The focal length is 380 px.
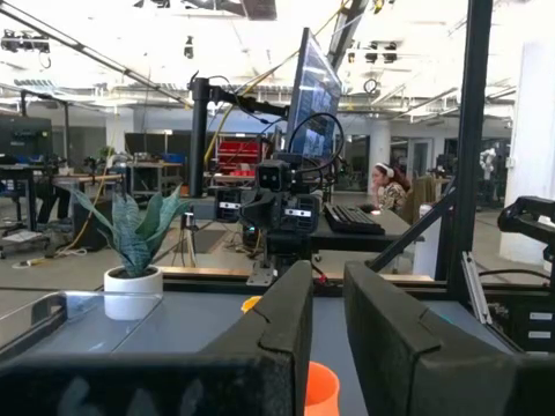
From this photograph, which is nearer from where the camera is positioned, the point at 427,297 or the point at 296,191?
the point at 296,191

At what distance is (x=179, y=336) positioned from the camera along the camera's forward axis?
1.945 ft

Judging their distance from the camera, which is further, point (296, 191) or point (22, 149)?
point (22, 149)

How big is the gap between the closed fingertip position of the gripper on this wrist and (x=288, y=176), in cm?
53.5

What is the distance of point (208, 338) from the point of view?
23.26 inches

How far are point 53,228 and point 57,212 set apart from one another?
0.229 m

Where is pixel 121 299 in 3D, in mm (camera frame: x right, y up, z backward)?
(-265, -157, -647)

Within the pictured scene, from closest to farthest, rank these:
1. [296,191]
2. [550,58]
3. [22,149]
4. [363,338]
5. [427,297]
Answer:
[363,338] → [296,191] → [427,297] → [550,58] → [22,149]

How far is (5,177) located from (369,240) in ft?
13.092

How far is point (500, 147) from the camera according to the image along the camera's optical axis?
4263mm

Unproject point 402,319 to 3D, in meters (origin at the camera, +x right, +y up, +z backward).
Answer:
(0.023, -0.021, -0.068)

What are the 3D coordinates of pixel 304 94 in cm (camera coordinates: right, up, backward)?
(7.7, 31.8, -104.6)

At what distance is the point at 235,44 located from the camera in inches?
183.19

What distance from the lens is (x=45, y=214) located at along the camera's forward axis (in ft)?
13.935

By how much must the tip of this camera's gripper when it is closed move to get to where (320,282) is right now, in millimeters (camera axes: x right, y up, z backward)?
(77, -137, -675)

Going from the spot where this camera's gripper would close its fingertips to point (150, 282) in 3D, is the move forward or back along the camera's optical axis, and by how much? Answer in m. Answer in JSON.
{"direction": "forward", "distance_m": 0.561}

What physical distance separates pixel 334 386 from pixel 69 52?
5.655 metres

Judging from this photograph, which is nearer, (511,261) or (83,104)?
(511,261)

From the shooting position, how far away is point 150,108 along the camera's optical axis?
17.097ft

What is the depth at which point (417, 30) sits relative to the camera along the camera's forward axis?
4.365 meters

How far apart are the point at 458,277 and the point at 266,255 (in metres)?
0.410

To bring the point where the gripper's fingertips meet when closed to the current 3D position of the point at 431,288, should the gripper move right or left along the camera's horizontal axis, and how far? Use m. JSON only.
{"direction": "right", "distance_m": 0.316}

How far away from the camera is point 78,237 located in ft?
13.172

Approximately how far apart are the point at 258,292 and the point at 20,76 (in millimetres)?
5562

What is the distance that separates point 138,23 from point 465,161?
15.179 ft

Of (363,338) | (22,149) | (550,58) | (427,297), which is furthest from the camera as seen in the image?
(22,149)

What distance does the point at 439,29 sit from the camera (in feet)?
14.185
